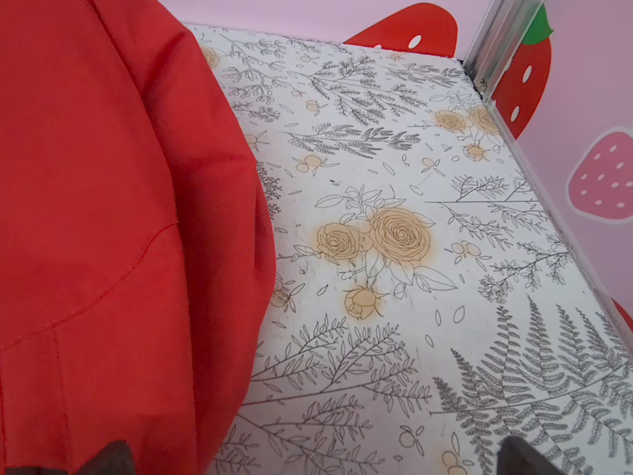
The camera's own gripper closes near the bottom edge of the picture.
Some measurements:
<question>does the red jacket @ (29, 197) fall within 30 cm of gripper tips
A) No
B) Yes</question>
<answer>B)</answer>
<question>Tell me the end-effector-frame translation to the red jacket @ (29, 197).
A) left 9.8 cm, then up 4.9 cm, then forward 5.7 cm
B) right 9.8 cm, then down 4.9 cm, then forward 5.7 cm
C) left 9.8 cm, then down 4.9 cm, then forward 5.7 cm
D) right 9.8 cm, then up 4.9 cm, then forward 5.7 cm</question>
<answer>A)</answer>
